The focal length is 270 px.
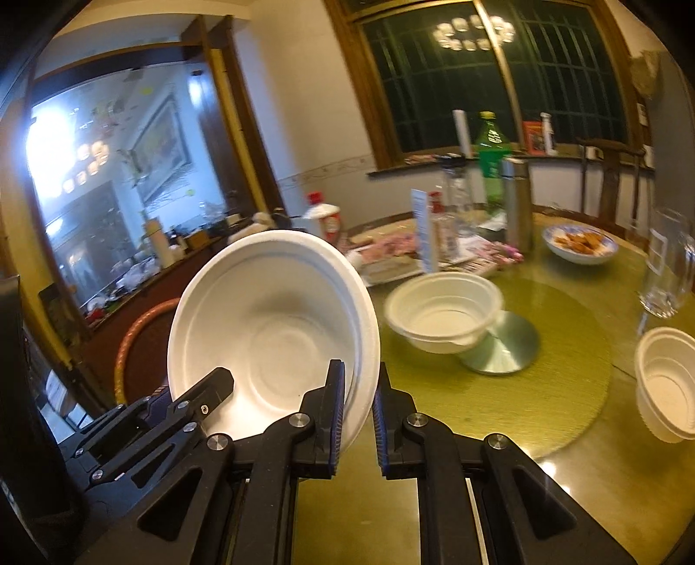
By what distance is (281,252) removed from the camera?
14.0 cm

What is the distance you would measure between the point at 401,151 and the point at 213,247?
4.341 feet

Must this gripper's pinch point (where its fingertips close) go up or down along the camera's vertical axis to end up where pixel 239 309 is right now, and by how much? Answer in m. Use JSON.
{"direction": "up", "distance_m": 0.030}

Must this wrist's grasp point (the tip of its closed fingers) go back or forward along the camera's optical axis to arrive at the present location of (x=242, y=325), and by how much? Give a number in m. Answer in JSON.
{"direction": "forward", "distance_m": 0.036}

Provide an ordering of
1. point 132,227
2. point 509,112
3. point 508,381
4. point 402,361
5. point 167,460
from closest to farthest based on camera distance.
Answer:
point 167,460
point 508,381
point 402,361
point 509,112
point 132,227

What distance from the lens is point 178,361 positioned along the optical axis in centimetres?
13.6

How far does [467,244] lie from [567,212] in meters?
0.446

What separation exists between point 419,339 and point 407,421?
0.206 meters

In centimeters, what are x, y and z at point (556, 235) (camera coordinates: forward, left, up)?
(45.7, -44.8, 14.1)

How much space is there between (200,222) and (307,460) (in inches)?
63.94

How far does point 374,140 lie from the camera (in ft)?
4.842

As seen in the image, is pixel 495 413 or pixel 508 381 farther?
pixel 508 381

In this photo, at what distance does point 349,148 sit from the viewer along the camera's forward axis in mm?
1566

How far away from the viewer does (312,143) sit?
1635 millimetres

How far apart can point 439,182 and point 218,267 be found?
1622mm

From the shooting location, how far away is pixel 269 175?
1636 millimetres

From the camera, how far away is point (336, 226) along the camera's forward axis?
535 mm

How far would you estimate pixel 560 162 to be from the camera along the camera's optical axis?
1.016 metres

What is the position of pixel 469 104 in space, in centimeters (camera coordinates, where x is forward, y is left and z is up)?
(123.0, -71.8, 122.5)

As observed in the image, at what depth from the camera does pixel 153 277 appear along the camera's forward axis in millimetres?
1013

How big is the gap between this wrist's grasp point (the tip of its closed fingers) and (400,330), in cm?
17.3

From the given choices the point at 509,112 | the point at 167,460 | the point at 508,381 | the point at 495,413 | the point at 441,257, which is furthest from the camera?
the point at 509,112

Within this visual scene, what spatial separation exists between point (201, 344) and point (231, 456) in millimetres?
110

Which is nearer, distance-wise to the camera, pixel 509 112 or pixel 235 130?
pixel 509 112

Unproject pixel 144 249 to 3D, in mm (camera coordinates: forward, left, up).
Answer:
(1050, 1089, 258)

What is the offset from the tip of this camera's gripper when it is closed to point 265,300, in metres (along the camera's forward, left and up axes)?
(0.034, 0.058, 0.036)

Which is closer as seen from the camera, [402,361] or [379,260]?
[402,361]
